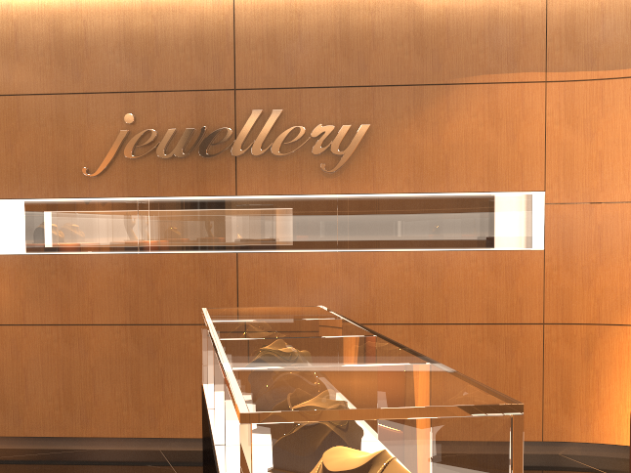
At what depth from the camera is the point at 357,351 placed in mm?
2642

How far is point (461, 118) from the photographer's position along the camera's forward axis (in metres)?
6.12

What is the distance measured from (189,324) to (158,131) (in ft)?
4.59

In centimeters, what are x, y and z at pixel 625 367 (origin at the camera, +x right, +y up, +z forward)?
(211, -90, 601)

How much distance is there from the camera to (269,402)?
72.7 inches

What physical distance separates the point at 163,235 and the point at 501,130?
2.48 metres

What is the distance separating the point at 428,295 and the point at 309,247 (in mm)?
902

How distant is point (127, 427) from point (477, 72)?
139 inches

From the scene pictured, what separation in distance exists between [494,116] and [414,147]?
22.9 inches

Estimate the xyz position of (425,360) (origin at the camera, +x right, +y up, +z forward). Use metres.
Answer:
(0.31, -0.35, 2.46)

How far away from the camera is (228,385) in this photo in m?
2.12

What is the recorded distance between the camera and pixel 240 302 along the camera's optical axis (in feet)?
20.2

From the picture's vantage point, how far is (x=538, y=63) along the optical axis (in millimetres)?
6106

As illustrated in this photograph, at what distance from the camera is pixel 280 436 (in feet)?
5.74

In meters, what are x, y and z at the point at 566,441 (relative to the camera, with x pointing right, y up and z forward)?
(1.75, -1.44, 6.11)

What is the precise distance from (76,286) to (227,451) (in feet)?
14.0

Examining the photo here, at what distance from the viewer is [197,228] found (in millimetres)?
6172

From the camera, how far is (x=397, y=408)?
179 cm
